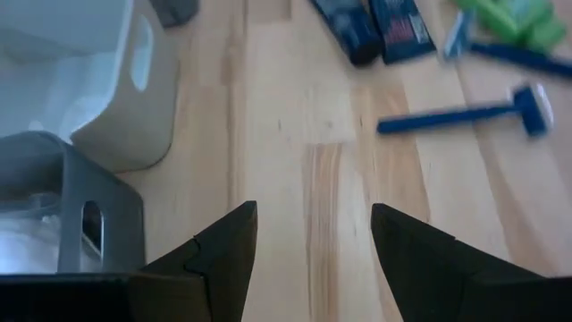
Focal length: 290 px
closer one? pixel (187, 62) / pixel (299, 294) pixel (299, 294)
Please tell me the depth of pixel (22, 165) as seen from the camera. 18.3 cm
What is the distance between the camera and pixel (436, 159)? 21.1 cm
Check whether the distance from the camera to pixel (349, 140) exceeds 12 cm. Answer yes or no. yes
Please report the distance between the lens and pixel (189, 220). 21.6 cm
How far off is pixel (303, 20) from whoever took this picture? 26.9 cm
